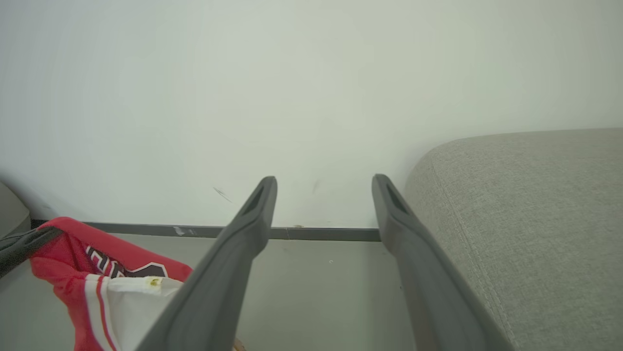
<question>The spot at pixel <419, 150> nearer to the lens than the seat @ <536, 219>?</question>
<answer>Nope</answer>
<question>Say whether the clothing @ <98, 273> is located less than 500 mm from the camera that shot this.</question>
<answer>Yep</answer>
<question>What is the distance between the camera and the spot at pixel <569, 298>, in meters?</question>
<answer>I'd say 0.156 m.</answer>
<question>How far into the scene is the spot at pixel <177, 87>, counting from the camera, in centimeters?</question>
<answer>It's roughly 48.2 cm from the lens.</answer>
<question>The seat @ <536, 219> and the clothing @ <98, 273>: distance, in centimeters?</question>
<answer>I get 41.7 cm.</answer>
